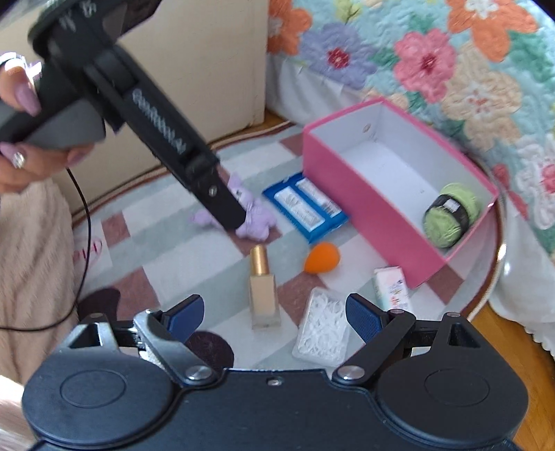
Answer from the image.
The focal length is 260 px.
Length of the straight line joining the surface at (167,241) and the surface at (306,202) in cm? Round it. Write numbers in words. Twenty-two centimetres
Is the surface at (115,289) more in the foreground than the surface at (167,241)? Yep
camera to the surface at (71,183) distance pls
[cm] Round it. Write numbers in words. Thirty-four centimetres
How far away from the viewer does the surface at (118,203) sit in cm? Round it. Write numbers in words. Forty centimetres
Let me know the depth of the surface at (240,242). [cm] Round it. Write numbers in words. Thirty-seven centimetres
